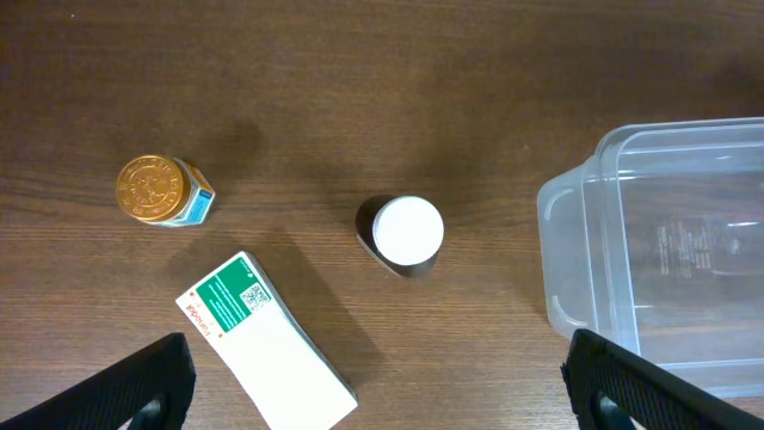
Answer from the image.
Estimate the gold-lidded jar's real width, not how big it looks in the image. In millimetres, please. A rough figure will do.
Answer: 40 mm
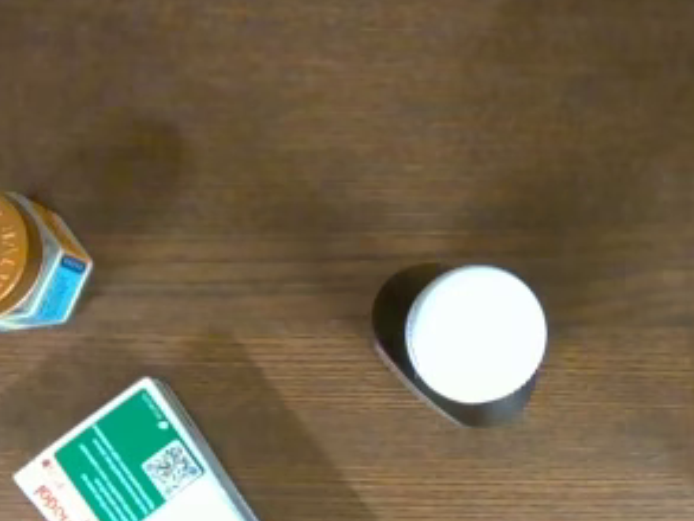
Estimate the white cap's real width, not how big it looks in the image. In millimetres, please. A rough figure will do.
Answer: 30 mm
